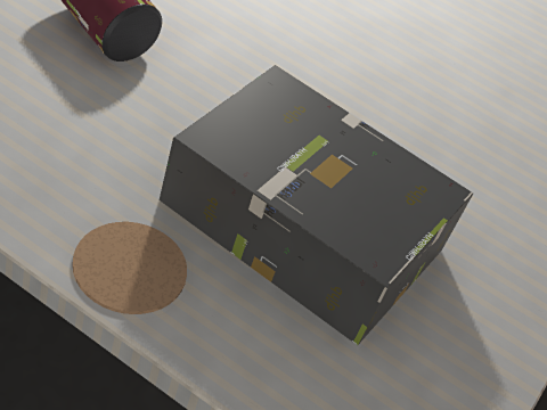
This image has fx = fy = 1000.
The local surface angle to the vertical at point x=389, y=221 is 90°.
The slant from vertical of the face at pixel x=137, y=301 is 90°.
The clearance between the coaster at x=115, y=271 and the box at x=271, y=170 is 31 millimetres.
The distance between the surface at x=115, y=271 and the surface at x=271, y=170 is 166 millimetres.
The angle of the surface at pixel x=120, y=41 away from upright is 0°.
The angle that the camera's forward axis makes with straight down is 45°.
